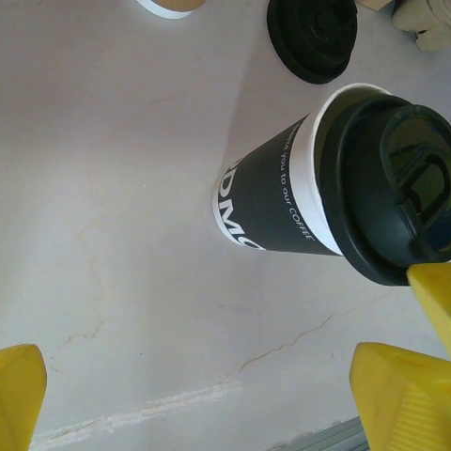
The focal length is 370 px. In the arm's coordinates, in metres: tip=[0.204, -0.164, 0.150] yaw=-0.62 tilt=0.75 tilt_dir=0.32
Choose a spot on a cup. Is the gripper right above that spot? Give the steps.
Cup: at (366, 182)
Where the gripper would land: (84, 316)
Error right in the picture ≈ 0.081 m
Error up in the picture ≈ 0.057 m
Picture right, in the arm's axes = (cos(yaw), sin(yaw)) = (cos(-0.62), sin(-0.62)) = (0.814, -0.581)
Picture up, in the arm's axes = (-sin(yaw), cos(yaw)) = (0.581, 0.814)
Move = error right · picture right + error up · picture up = 0.081 · (0.814, -0.581) + 0.057 · (0.581, 0.814) = (0.099, -0.001) m
New position = tip + move = (0.204, -0.164) + (0.099, -0.001) = (0.303, -0.165) m
Length of the move = √(0.099² + (-0.001)²) = 0.099 m
Lined up (within 0.02 m)? 0.099 ≥ 0.02, so no
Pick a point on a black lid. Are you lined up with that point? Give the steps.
Black lid: at (313, 32)
Where the gripper would land: (84, 316)
Error right in the picture ≈ 0.169 m
Error up in the picture ≈ 0.214 m
Picture right, in the arm's axes = (cos(yaw), sin(yaw)) = (cos(-0.62), sin(-0.62)) = (0.814, -0.581)
Picture up, in the arm's axes = (-sin(yaw), cos(yaw)) = (0.581, 0.814)
Move = error right · picture right + error up · picture up = 0.169 · (0.814, -0.581) + 0.214 · (0.581, 0.814) = (0.262, 0.076) m
New position = tip + move = (0.204, -0.164) + (0.262, 0.076) = (0.466, -0.088) m
Length of the move = √(0.262² + 0.076²) = 0.273 m
Lined up (within 0.02 m)? 0.273 ≥ 0.02, so no
